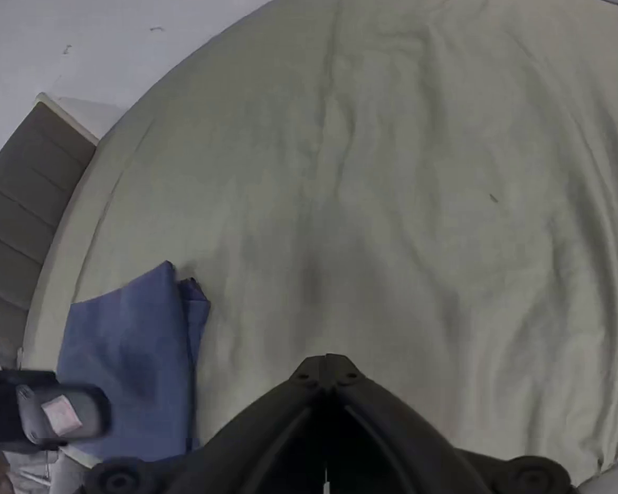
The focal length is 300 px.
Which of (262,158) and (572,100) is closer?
(572,100)

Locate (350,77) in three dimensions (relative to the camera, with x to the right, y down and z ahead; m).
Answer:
(0.045, -0.187, 0.295)

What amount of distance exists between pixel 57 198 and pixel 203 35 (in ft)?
2.619

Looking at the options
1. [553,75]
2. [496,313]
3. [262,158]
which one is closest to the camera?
[496,313]

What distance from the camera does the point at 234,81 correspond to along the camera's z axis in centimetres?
46.5

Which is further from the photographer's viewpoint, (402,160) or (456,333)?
(402,160)

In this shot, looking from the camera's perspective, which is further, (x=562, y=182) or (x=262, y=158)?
(x=262, y=158)

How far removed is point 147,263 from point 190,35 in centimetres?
94.6

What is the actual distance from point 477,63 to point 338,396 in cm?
29.4

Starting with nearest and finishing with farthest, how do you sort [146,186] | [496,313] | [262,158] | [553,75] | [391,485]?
[391,485]
[496,313]
[553,75]
[262,158]
[146,186]

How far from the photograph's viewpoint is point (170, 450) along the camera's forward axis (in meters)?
0.185

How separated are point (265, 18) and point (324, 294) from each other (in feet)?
2.545

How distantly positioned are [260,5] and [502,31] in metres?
0.889

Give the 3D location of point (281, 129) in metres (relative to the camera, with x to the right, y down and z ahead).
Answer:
(-0.031, -0.128, 0.308)

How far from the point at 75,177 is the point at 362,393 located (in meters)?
1.325

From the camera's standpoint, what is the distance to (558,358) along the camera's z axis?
0.359 ft

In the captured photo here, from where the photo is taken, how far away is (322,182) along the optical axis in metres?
0.241

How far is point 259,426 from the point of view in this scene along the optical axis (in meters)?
0.066

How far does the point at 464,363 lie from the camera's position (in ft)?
0.444

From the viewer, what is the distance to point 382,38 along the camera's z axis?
307 millimetres

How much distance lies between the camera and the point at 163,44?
0.845 m

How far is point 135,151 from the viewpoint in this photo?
594 millimetres

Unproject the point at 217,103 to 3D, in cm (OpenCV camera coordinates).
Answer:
(-15.4, -23.7, 45.0)
